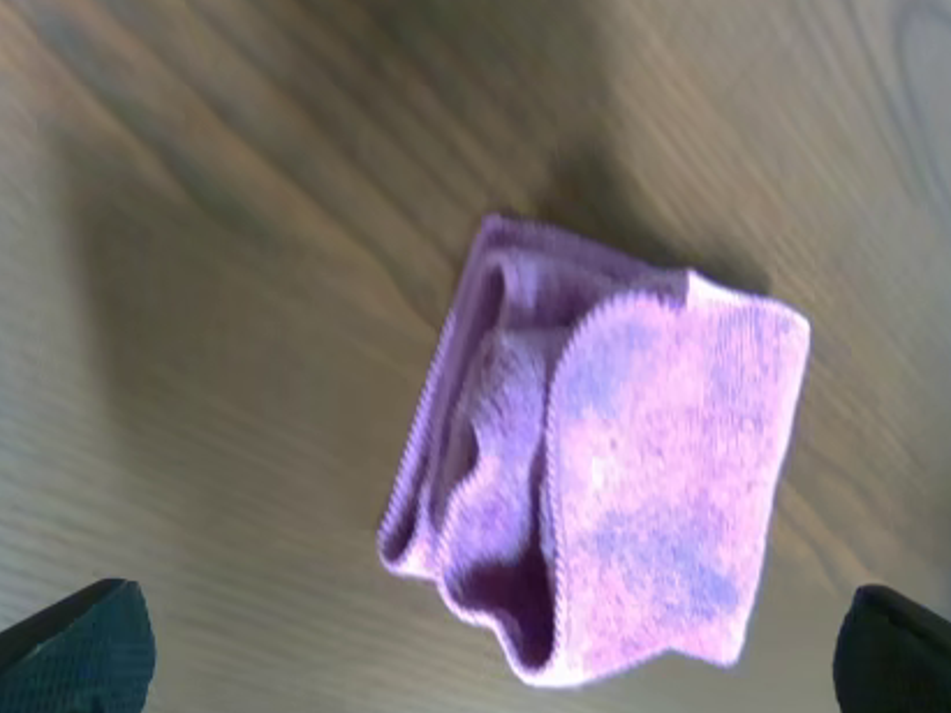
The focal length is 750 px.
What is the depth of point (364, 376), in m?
0.219
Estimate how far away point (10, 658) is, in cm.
7.0
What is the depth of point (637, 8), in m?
0.253
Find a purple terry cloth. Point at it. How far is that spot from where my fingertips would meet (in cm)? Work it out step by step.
Where the fingertips would meet: pixel (479, 622), depth ≈ 9.5 cm
Purple terry cloth: pixel (581, 503), depth ≈ 20.5 cm
Ahead = object depth - fingertip depth = 20.5 - 9.5 = 11.0 cm
Right of the fingertips ≈ 2.7 cm
Down from the fingertips ≈ 0.6 cm
Straight-line distance = √(ahead² + right² + down²) = √(11.0² + 2.7² + 0.6²) = 11.3 cm
